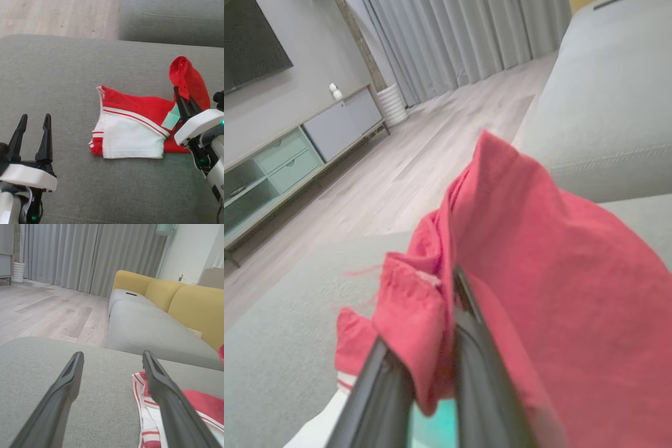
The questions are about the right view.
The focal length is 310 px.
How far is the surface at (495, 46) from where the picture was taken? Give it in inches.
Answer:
133.7 in.
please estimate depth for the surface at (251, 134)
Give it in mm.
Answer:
2272 mm.
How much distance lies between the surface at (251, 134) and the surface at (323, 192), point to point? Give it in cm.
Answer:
68.3 cm.
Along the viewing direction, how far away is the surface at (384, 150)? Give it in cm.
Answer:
268.0 cm.
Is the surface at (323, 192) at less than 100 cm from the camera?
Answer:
No.
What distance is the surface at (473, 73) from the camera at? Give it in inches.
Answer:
142.3 in.
